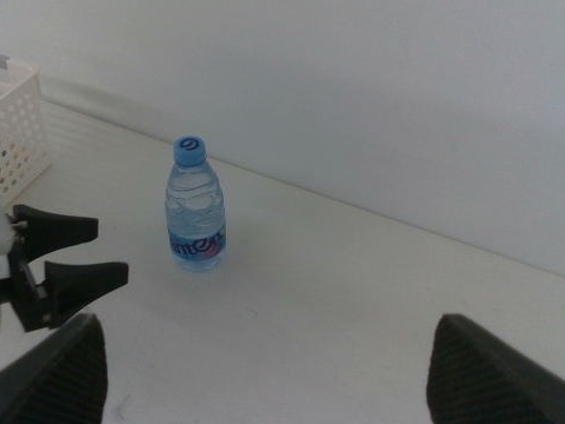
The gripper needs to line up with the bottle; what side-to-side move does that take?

5.1 centimetres to the left

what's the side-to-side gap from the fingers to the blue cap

5.4 centimetres to the left

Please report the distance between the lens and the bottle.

About 55.9 centimetres

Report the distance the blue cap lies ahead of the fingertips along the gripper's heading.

About 40.8 centimetres

